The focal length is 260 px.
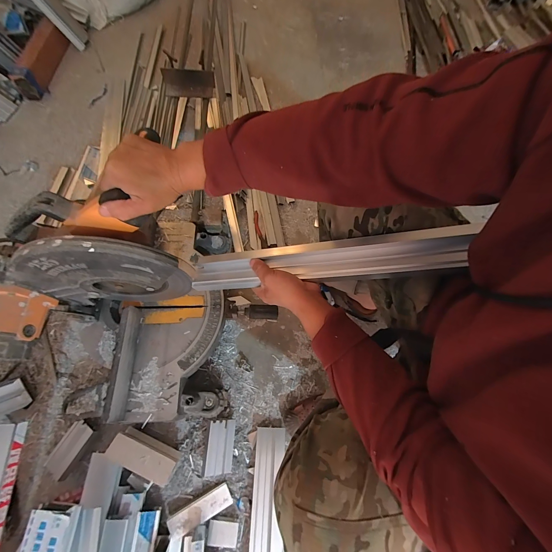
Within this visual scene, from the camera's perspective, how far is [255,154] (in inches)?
11.70

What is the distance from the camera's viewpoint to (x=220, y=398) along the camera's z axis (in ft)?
2.036

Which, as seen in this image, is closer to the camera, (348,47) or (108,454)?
(108,454)

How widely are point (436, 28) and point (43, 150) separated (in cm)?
186.6

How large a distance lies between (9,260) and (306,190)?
0.432 meters

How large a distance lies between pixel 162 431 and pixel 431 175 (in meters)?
0.750

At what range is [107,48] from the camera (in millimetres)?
1216

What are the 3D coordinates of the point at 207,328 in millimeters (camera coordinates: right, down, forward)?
(-162, 123, 614)

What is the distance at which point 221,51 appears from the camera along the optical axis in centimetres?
129.4

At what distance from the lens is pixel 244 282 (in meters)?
0.449

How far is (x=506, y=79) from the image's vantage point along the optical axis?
167 millimetres

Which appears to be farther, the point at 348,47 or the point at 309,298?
the point at 348,47

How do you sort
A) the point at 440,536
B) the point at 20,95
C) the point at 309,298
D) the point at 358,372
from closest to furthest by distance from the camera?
the point at 440,536 < the point at 358,372 < the point at 309,298 < the point at 20,95

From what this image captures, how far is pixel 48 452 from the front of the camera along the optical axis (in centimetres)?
60.8

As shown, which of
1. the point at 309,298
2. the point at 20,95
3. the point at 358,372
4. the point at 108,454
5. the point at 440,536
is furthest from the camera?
the point at 20,95

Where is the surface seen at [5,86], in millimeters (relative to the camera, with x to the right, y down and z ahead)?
(-1016, -713, 983)

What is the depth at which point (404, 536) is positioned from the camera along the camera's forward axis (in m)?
0.265

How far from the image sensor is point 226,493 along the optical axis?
0.591m

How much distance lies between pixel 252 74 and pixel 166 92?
0.445 m

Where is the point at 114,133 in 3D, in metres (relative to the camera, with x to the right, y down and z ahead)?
(-0.595, -0.523, 0.962)

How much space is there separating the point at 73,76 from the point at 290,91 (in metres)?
0.917

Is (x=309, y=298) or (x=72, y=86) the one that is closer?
(x=309, y=298)

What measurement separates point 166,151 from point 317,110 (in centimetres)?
20.3
